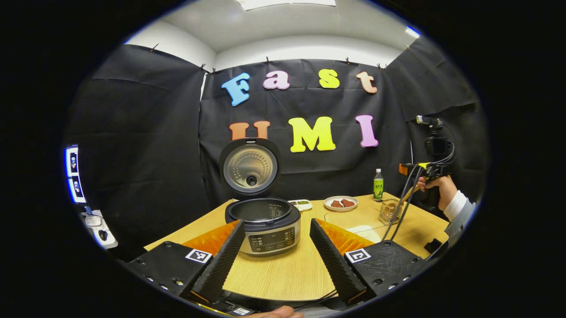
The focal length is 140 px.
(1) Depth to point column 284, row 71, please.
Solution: About 102.6 cm
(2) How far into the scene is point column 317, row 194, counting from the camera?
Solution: About 98.3 cm
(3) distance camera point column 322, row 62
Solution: About 99.3 cm
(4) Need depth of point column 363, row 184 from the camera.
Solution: About 91.6 cm
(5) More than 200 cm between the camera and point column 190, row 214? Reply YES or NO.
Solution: NO
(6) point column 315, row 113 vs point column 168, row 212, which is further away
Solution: Point column 315, row 113
